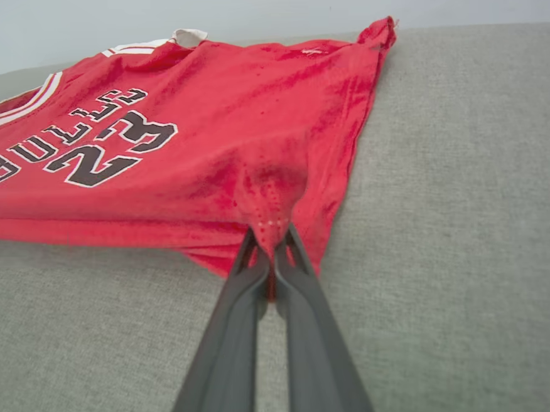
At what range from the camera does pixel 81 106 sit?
1.010ft

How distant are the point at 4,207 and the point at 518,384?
29.5 cm

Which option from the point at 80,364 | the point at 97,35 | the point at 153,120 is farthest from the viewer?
the point at 97,35

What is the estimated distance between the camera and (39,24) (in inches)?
24.14

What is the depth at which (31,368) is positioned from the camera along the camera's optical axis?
15.7 centimetres

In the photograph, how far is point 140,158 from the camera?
8.73 inches

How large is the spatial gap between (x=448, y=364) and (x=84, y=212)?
0.198m

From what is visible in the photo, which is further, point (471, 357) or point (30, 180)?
point (30, 180)

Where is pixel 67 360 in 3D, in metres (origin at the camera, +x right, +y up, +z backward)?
(-0.111, -0.083, -0.156)

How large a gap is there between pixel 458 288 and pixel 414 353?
3.7 cm

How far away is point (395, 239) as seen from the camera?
6.36 inches

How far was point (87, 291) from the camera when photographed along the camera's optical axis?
17.5 cm

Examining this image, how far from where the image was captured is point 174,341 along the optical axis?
15.1 centimetres

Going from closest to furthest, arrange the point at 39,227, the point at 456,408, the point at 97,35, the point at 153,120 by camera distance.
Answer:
the point at 456,408 → the point at 39,227 → the point at 153,120 → the point at 97,35

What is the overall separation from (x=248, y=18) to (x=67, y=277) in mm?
493

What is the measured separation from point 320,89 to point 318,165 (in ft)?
0.287

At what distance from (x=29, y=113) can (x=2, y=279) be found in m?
0.207

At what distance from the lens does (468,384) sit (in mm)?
123

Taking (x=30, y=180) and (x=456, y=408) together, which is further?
(x=30, y=180)

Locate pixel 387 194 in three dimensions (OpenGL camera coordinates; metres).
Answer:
(0.064, 0.007, -0.178)

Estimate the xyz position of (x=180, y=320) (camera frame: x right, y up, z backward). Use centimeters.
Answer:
(-4.9, -6.0, -15.6)

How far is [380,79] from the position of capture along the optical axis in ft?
0.823

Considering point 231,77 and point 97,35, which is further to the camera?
point 97,35
